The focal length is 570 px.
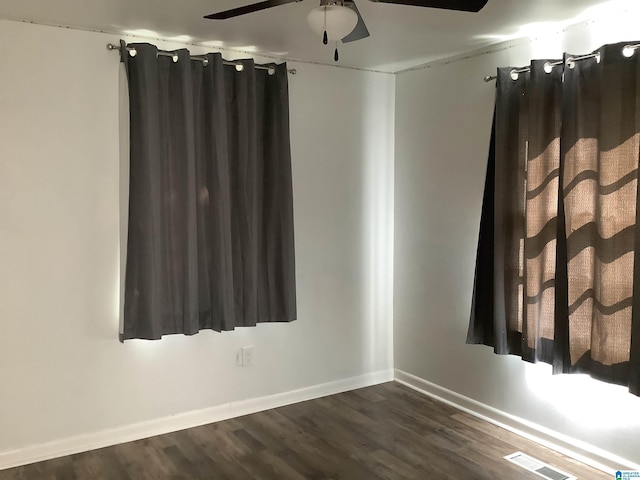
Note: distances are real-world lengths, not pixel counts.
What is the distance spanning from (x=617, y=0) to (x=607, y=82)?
0.36m

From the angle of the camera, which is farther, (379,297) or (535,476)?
(379,297)

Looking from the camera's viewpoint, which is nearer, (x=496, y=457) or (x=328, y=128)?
(x=496, y=457)

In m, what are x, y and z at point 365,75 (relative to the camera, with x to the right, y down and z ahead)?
(0.32, -1.17, 4.07)

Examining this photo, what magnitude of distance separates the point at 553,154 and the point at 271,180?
1.63 meters

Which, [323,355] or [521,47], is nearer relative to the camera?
[521,47]

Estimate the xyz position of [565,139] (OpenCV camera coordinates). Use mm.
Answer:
(1224, -501, 2863)

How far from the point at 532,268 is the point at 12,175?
276 centimetres

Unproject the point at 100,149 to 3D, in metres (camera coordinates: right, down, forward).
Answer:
(-1.20, -0.50, 3.15)

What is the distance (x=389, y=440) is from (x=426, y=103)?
2.21m

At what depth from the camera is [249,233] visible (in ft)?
11.4

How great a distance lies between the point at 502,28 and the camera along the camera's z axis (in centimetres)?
306

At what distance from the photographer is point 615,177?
8.79 ft

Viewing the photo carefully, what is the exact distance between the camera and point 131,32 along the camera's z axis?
3.14 meters

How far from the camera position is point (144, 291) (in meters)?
3.17

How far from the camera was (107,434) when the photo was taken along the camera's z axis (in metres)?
3.24

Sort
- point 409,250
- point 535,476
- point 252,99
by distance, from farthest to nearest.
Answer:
1. point 409,250
2. point 252,99
3. point 535,476

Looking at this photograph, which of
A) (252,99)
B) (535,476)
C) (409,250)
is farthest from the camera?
(409,250)

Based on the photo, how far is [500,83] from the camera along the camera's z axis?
10.6 feet

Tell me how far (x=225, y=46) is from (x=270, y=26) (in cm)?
54

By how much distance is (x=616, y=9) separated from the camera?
2701 millimetres

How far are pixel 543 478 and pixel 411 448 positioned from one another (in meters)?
0.69

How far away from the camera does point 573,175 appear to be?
9.36 feet
